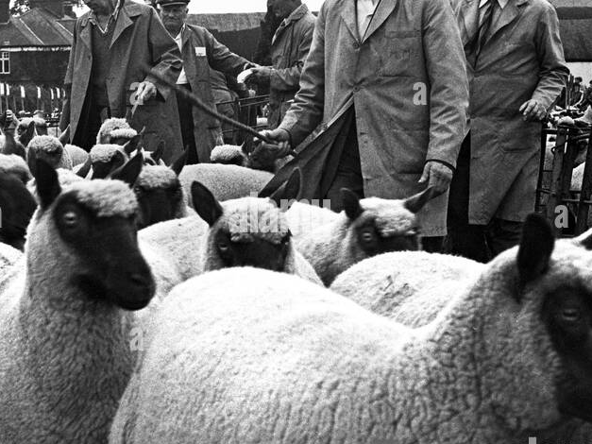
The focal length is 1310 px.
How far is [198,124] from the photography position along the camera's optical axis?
464 inches

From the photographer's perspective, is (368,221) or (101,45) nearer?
(368,221)

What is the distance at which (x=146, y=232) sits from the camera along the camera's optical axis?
269 inches

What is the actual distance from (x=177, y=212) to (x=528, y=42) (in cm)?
250

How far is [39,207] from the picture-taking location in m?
5.14

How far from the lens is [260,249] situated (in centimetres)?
547

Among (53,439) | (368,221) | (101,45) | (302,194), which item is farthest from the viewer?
(101,45)

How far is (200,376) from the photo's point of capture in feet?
13.0

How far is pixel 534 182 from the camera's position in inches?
330

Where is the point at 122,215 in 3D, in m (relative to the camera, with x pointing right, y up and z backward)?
(-0.64, 0.02, -4.80)

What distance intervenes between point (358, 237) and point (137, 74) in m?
4.66

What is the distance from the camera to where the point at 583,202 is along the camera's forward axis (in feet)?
35.7

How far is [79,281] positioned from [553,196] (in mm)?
7798

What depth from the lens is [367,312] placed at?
13.9 ft

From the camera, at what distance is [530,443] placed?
3.44m

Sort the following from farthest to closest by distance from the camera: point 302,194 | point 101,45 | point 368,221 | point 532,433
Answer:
point 101,45 → point 302,194 → point 368,221 → point 532,433

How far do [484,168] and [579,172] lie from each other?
6.08 m

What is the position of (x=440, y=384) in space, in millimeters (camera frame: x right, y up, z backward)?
(385, -432, -3478)

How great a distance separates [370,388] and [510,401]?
41 centimetres

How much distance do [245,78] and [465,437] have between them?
7.65m

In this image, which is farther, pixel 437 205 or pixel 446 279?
pixel 437 205

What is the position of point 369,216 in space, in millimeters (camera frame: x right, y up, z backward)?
(355, 25, -6309)
